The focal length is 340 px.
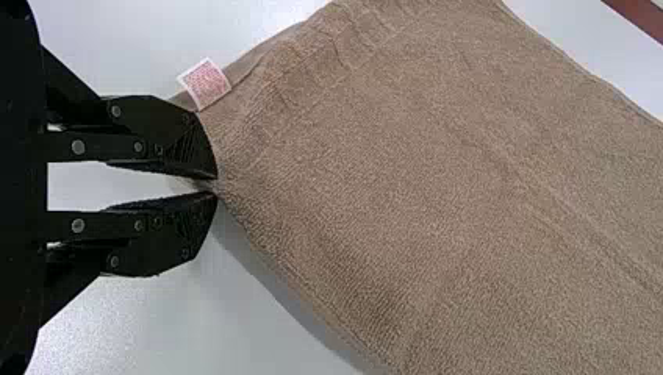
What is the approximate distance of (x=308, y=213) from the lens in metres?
0.21

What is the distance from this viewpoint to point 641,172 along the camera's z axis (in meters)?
0.27

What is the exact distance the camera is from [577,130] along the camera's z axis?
11.05 inches

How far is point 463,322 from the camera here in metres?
0.20

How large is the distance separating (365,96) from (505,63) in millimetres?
140

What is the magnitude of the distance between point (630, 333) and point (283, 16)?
33.1 centimetres

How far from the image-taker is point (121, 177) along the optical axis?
0.20 m

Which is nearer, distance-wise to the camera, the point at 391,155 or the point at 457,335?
the point at 457,335

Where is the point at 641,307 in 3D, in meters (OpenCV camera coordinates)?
(0.203, 0.079, 0.220)

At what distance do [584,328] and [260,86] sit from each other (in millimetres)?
261

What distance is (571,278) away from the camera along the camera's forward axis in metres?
0.22

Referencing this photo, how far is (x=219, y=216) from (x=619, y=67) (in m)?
0.40

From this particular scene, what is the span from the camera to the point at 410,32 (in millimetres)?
296

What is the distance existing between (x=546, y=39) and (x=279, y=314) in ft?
1.13

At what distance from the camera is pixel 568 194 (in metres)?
0.25

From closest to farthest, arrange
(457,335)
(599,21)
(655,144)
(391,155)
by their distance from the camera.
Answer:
(457,335), (391,155), (655,144), (599,21)

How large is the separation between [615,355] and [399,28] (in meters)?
0.28

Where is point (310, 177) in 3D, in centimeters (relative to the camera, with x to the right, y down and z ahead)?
(-1.4, -0.6, 22.2)

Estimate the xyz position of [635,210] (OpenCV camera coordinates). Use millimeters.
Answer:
(235, 19, 259)

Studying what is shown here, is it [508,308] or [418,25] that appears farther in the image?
[418,25]

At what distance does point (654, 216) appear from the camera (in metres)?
0.26

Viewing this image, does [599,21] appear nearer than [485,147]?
No

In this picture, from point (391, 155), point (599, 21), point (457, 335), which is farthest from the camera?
point (599, 21)
